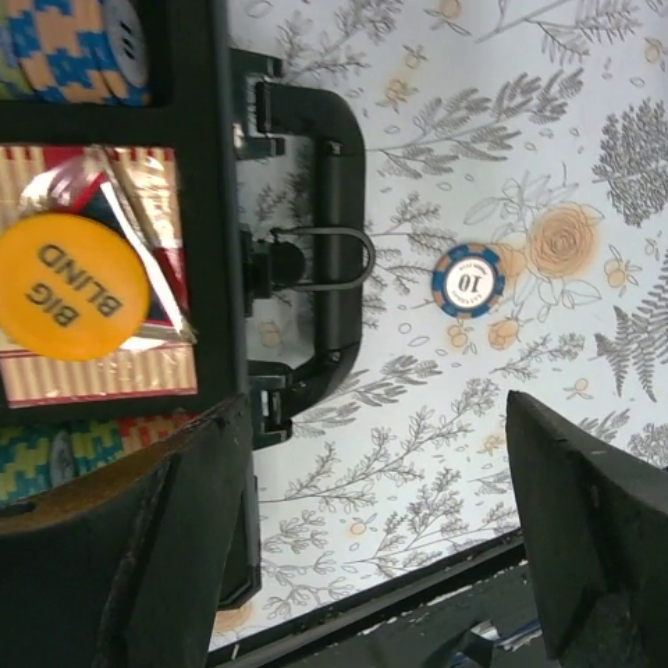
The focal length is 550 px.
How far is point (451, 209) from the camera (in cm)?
27.2
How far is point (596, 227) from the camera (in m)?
0.294
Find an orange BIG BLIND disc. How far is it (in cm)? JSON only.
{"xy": [64, 288], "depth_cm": 17.2}
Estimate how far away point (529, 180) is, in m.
0.276
